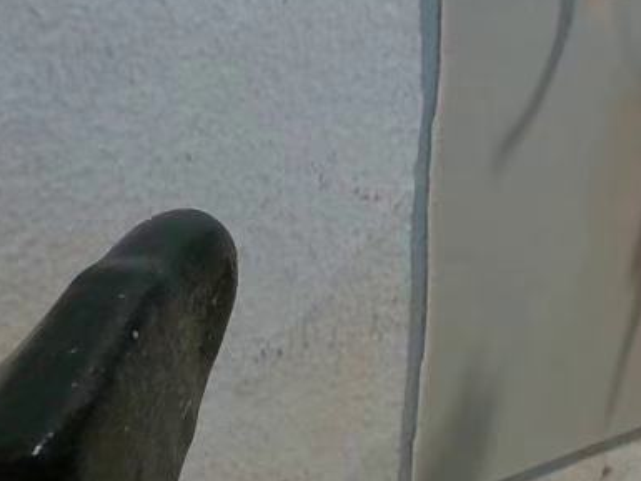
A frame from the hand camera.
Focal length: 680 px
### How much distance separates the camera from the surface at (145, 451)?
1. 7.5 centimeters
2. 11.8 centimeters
1. 7.5 centimeters

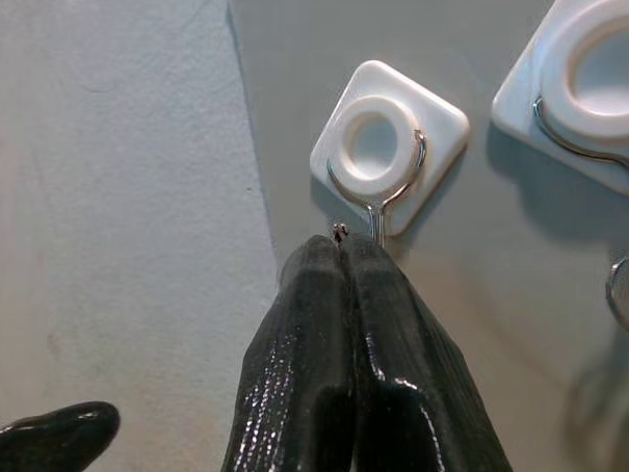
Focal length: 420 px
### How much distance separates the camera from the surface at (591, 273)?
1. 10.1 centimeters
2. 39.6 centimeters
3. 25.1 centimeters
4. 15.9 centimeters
1. 10.1 centimeters

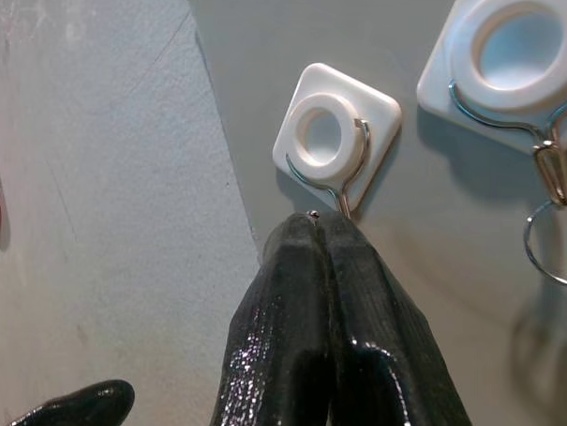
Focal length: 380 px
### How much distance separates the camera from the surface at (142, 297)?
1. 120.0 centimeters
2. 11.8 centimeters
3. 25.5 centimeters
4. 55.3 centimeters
3. 25.5 centimeters

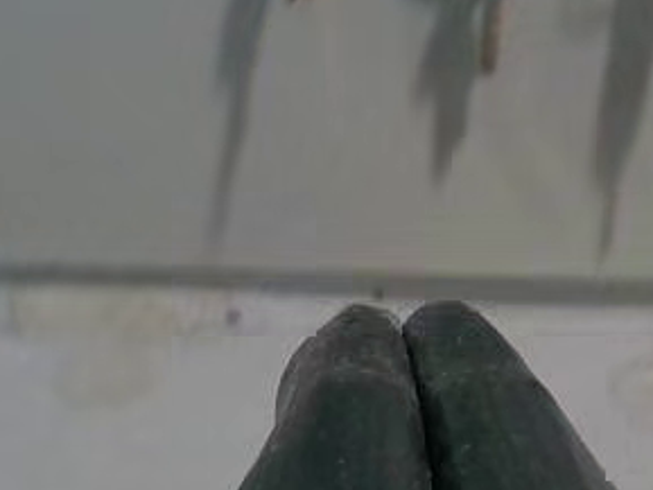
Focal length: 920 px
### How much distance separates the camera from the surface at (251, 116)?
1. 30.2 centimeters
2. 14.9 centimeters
1. 30.2 centimeters

